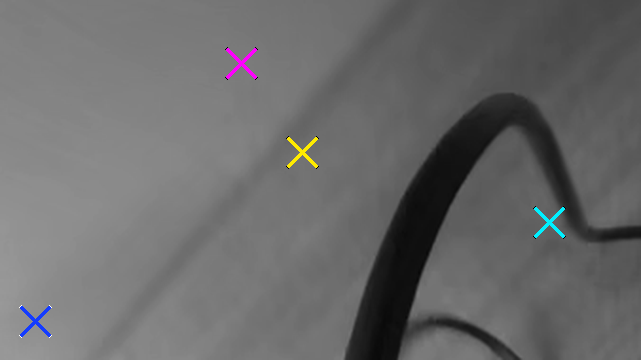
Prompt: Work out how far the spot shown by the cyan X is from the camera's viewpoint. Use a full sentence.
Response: Measured from the camera, the spot shown by the cyan X is 299mm away.

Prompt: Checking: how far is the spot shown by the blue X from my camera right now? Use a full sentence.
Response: The spot shown by the blue X is at a depth of 383mm.

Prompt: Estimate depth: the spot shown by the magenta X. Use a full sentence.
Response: The distance from the camera to the spot shown by the magenta X is 364mm.

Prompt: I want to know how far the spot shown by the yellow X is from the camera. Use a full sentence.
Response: From the viewpoint of this photo, the spot shown by the yellow X is 394mm away.

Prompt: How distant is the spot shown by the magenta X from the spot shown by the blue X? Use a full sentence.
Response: As the crow flies, the spot shown by the blue X to the spot shown by the magenta X is 204mm.

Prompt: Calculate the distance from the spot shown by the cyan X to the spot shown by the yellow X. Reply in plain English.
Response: Straight-line distance, the spot shown by the cyan X to the spot shown by the yellow X: 161mm.

